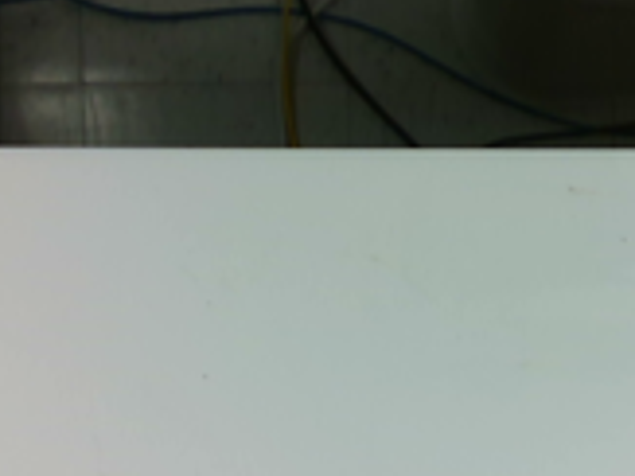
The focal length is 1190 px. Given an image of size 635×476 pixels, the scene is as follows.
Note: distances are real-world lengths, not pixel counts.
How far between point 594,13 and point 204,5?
53.2 cm

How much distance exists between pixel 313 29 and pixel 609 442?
3.204 feet

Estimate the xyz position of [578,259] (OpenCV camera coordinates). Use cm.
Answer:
(8.9, 0.7, 40.0)

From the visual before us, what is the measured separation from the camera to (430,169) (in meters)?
0.41

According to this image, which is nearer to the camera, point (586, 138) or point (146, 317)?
point (146, 317)

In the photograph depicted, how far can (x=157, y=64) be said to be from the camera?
1.34 m

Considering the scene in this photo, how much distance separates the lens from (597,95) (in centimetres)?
123.9

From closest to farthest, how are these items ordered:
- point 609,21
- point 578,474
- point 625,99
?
point 578,474, point 609,21, point 625,99

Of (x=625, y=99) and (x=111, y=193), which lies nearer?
(x=111, y=193)

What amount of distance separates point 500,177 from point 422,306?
51 millimetres

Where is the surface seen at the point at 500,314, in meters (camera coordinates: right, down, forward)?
(0.062, 0.026, 0.401)

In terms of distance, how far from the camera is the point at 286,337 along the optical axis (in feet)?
1.34

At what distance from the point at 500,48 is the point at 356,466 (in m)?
0.84

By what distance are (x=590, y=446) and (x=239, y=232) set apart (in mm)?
140

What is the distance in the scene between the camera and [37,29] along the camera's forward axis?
135.2 centimetres

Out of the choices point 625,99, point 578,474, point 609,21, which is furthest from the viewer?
point 625,99

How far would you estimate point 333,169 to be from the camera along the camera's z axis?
40.9cm

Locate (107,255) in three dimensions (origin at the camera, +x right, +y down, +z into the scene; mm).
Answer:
(-71, 6, 415)

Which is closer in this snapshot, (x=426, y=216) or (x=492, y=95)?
(x=426, y=216)

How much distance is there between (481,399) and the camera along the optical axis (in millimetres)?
400

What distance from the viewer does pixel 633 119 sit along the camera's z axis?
1.28 meters

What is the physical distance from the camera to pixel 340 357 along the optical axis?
40.5 cm

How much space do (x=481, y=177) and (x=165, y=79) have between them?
97.3 cm
